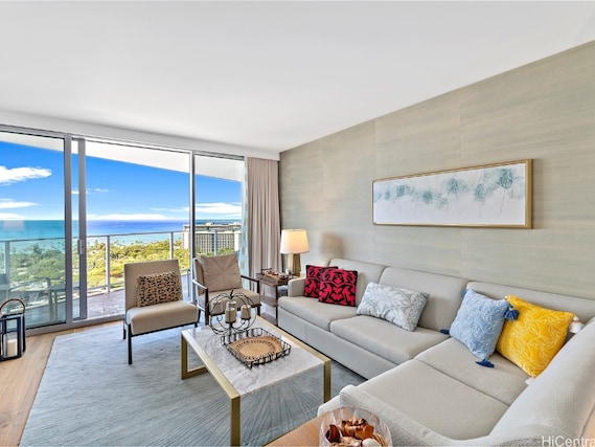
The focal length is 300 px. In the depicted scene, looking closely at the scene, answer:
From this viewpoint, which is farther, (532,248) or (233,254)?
(233,254)

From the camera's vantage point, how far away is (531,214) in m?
2.34

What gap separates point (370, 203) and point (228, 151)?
7.59 ft

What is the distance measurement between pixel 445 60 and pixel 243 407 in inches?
116

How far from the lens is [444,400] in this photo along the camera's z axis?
1633mm

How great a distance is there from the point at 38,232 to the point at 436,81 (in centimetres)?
443

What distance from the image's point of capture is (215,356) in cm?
217

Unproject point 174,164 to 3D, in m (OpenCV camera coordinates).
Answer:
(-2.34, -1.11, 5.72)

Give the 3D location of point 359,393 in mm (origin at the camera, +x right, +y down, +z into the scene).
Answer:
(264, 726, 1309)

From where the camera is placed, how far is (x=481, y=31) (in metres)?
1.93

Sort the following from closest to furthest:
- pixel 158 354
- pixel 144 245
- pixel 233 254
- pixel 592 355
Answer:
pixel 592 355
pixel 158 354
pixel 233 254
pixel 144 245

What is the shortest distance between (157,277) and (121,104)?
1.80 m

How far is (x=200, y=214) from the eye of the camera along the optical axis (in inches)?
178

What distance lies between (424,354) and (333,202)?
2.40m

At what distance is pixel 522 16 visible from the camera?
1.80 metres

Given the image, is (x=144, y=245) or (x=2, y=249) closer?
(x=2, y=249)

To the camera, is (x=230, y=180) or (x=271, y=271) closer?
(x=271, y=271)

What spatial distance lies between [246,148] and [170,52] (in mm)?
2628

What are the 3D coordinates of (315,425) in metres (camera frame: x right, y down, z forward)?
(0.07, 0.86, 1.30)

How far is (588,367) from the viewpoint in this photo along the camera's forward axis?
1.22 meters

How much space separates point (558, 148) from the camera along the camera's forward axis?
7.24 ft

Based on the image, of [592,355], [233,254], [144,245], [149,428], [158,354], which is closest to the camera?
[592,355]

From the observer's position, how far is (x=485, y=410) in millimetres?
1551
